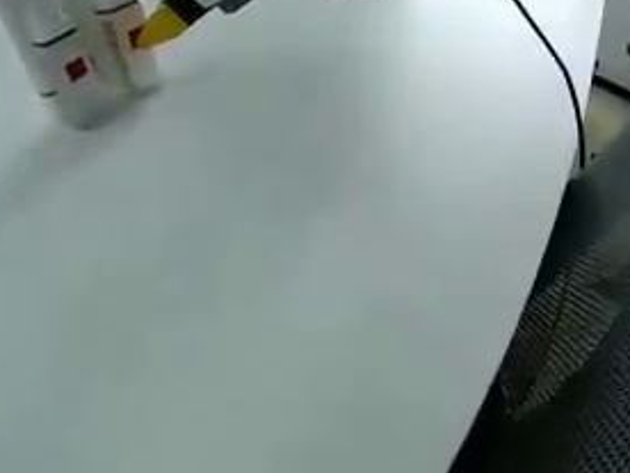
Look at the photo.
* **sensor-to-point (624, 229) distance (centimeters):** 20.5
* **point (245, 28) camera depth (centimeters):** 46.0
* **depth of point (482, 110) (centimeters):** 31.9
* **point (297, 90) depth (from camera) (centimeters):** 34.5
* **deeper object, point (446, 323) vs point (309, 213):** point (309, 213)
